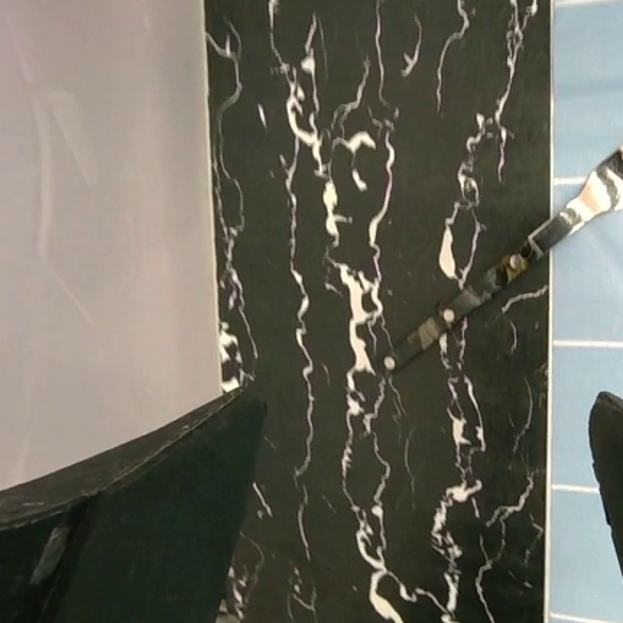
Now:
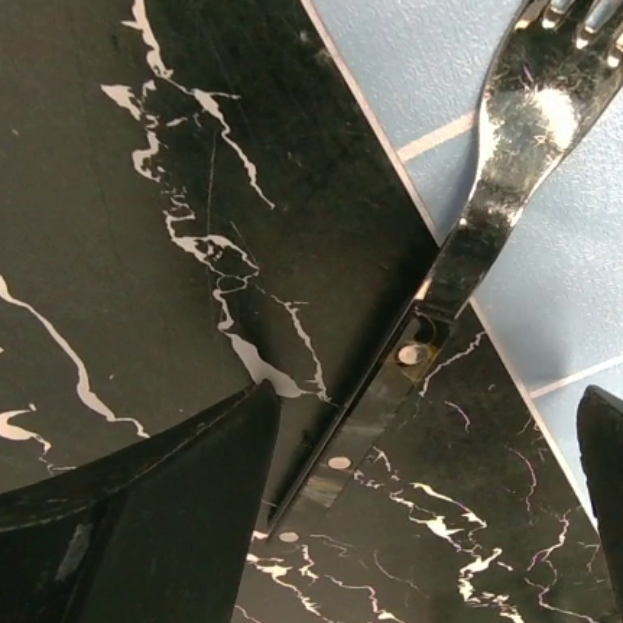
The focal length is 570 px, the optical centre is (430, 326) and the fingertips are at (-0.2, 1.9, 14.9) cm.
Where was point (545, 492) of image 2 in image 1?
[530, 439]
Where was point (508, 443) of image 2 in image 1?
[526, 376]
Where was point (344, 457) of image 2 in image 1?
[453, 311]
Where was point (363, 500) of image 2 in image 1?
[433, 373]
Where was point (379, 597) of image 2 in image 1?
[387, 484]
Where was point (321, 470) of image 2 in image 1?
[437, 315]
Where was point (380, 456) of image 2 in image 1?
[462, 343]
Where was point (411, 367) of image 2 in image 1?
[511, 269]
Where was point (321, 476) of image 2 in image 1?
[434, 319]
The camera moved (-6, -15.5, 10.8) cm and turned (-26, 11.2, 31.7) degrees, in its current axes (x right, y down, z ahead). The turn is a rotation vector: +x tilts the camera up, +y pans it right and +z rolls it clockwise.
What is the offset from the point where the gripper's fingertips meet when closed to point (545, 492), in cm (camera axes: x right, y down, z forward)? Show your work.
Match in image 1: (530, 439)
Lens distortion: small
With the camera's turn undone = (530, 439) rotated by (26, -11.2, -31.7) degrees = (395, 148)
Disparity in y = 148 - 492 = -344 px
Pixels from centre = 148 - 326 = -178 px
Depth = (focal length * move down - pixels from centre * move ahead) / disparity = (570 * (-15.5) - (-178) * 10.8) / (-344) = (-8835 - (-1922.4)) / (-344) = -6912.6 / (-344) = 20.1 cm
Right of the camera = (x - centre x) * depth / focal length = (545 - 430) * 20.1 / 570 = 4.1 cm
Down from the camera = (y - centre y) * depth / focal length = (492 - 326) * 20.1 / 570 = 5.9 cm
From the fingertips = (right, down, depth) - fingertips = (4.1, 5.9, 20.1) - (-0.2, 1.9, 14.9) = (4.3, 4.0, 5.2) cm
Is that point where the fingertips would close? no
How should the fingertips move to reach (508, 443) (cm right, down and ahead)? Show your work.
Match in image 1: (526, 376)
Lens distortion: small
With the camera's turn undone = (526, 376) rotated by (26, -11.2, -31.7) degrees = (359, 90)
Disparity in y = 90 - 443 = -353 px
Pixels from centre = 90 - 326 = -236 px
Depth = (focal length * move down - pixels from centre * move ahead) / disparity = (570 * (-15.5) - (-236) * 10.8) / (-353) = (-8835 - (-2548.8)) / (-353) = -6286.2 / (-353) = 17.8 cm
Right of the camera = (x - centre x) * depth / focal length = (508 - 430) * 17.8 / 570 = 2.4 cm
Down from the camera = (y - centre y) * depth / focal length = (443 - 326) * 17.8 / 570 = 3.7 cm
From the fingertips = (right, down, depth) - fingertips = (2.4, 3.7, 17.8) - (-0.2, 1.9, 14.9) = (2.6, 1.8, 2.9) cm
Is that point where the fingertips would close? no
